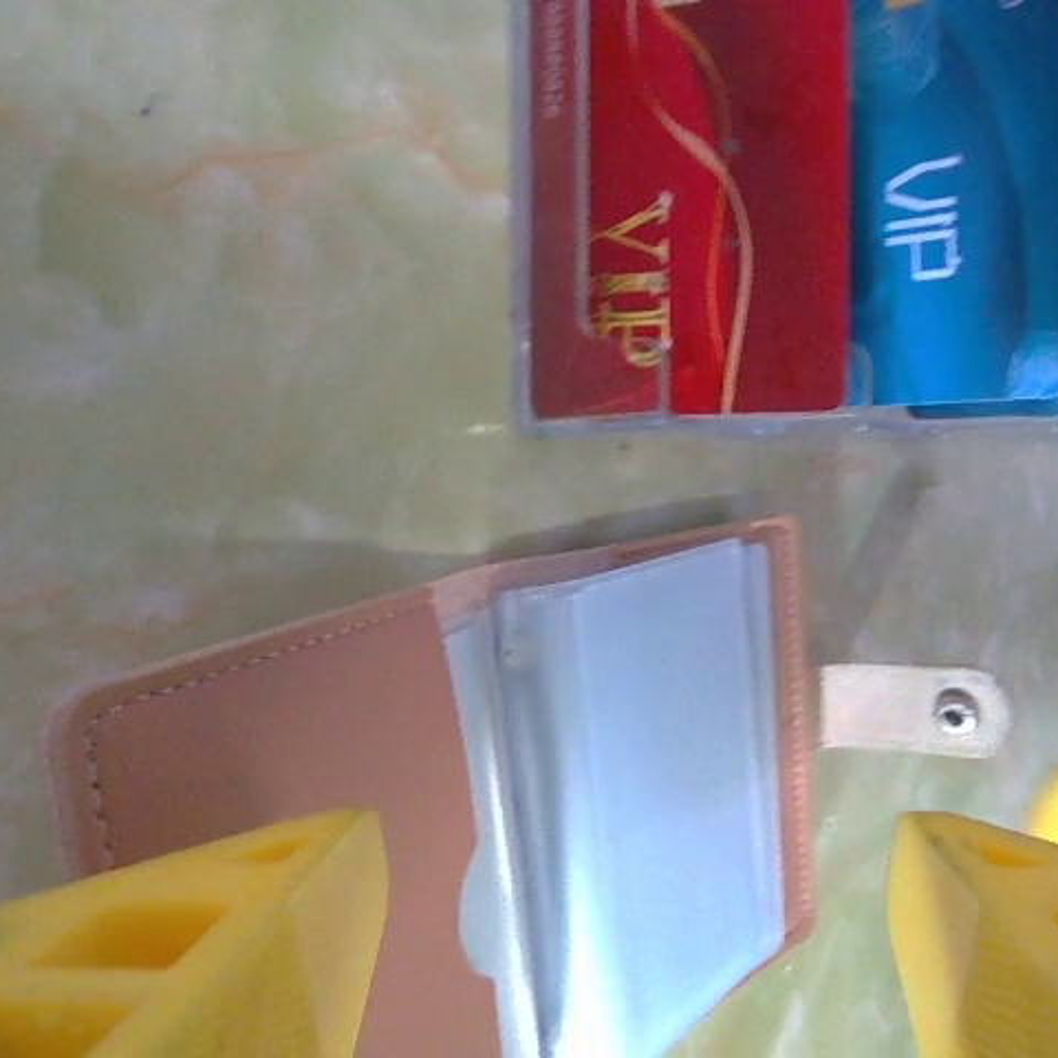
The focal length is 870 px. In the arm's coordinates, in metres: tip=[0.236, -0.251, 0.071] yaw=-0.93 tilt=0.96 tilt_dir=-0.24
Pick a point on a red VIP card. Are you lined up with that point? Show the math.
Red VIP card: pixel (693, 133)
Spot straight below the gripper: (374, 728)
Gap right in the picture ≈ 0.038 m
Gap up in the picture ≈ 0.096 m
Picture right, in the arm's axes = (cos(yaw), sin(yaw)) = (cos(-0.93), sin(-0.93)) = (0.598, -0.802)
Picture up, in the arm's axes = (-sin(yaw), cos(yaw)) = (0.802, 0.598)
Move = gap right × picture right + gap up × picture up = 0.038 × (0.598, -0.802) + 0.096 × (0.802, 0.598) = (0.100, 0.027) m
Target = tip + move = (0.236, -0.251) + (0.100, 0.027) = (0.336, -0.224) m
Distance to move = √(0.100² + 0.027²) = 0.104 m
Lined up (within 0.02 m)? 0.104 ≥ 0.02, so no
